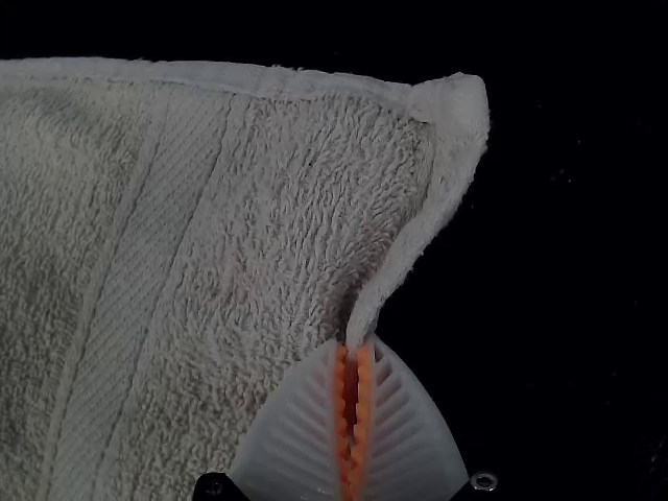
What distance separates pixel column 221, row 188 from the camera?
13.4cm
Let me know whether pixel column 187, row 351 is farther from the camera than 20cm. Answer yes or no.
no
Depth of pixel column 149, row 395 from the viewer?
12.7cm
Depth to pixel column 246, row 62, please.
14.1cm
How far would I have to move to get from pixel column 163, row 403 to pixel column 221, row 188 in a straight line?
5.3cm
